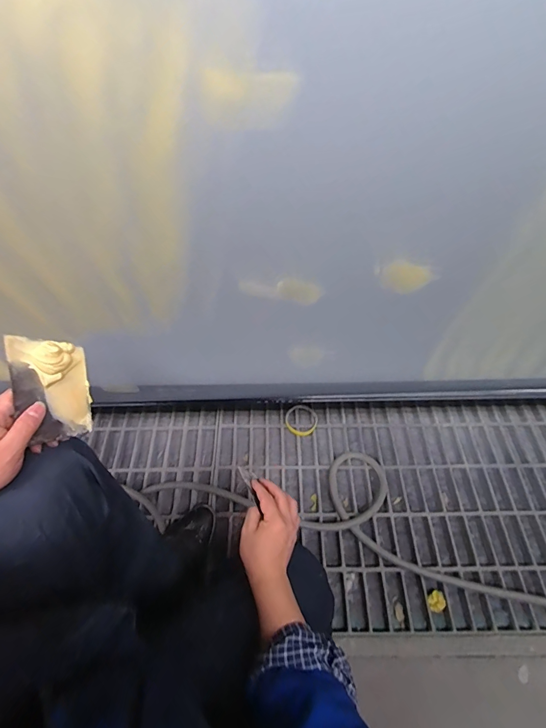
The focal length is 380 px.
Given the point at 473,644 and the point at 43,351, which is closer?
the point at 43,351

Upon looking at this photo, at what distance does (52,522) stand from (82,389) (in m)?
0.146

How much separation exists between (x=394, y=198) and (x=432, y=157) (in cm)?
4.5

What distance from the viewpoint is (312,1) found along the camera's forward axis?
9.47 inches

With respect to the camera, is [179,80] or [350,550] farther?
[350,550]

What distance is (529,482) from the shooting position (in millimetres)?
865

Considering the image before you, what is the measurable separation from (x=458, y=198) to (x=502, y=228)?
56 millimetres

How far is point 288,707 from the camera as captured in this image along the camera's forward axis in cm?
35.3

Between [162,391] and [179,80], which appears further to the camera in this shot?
[162,391]

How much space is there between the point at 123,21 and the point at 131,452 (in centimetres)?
85.9

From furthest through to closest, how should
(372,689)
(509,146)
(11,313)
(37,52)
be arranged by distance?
(372,689), (11,313), (509,146), (37,52)

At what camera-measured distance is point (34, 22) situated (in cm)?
24.4

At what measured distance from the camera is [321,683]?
37.0 cm

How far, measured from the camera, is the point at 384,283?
1.412 ft

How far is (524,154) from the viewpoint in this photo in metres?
0.323

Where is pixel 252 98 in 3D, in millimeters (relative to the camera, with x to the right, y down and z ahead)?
(-15, -195, 277)

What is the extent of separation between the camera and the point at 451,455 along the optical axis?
2.918 feet

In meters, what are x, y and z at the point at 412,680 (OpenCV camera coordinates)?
(0.192, 0.435, 0.520)

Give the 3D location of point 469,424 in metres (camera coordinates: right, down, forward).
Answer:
(0.492, 0.152, 0.945)

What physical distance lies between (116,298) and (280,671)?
43.9 centimetres

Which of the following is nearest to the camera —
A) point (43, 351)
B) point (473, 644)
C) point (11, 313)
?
point (43, 351)

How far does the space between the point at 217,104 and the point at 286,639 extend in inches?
20.37

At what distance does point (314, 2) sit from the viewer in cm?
24.1
